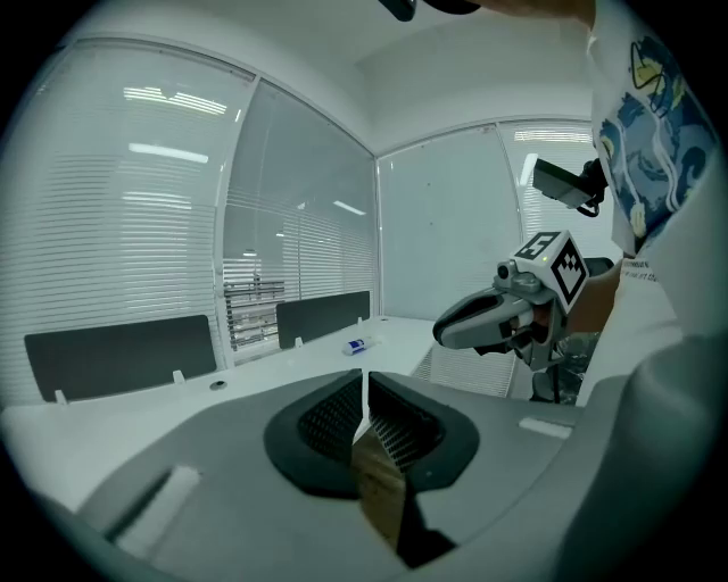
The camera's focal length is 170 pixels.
> For this image, determine the depth of point 314,218. No need to be exact.
Measured from the camera, point 314,218 is 101 cm away.
> How much distance separates the camera from point 505,349? No need to be exact.
From the viewpoint of this photo, point 505,349 is 18 cm away.
> How far is point 225,335 from me, looking through this camera? No need to be exact.
The depth of point 225,335 is 60 cm.
> how far between point 225,335 and point 371,266
No need to be exact.
Measured in 3D, the distance from point 225,335 to point 371,266 is 119 cm.
> In three-dimensional space, how far apart are point 416,215 and point 314,218? No need to be exact.
The segment joining point 416,215 and point 314,218 has a length of 87 cm.
> Which lies at a shorter distance from the camera: point 371,266 or point 299,324?
For point 371,266 versus point 299,324, closer to the camera is point 299,324.
> Say how far point 505,349 is from point 299,324. No need to be exact.
Between point 505,349 and point 299,324, the distance is 89 cm.
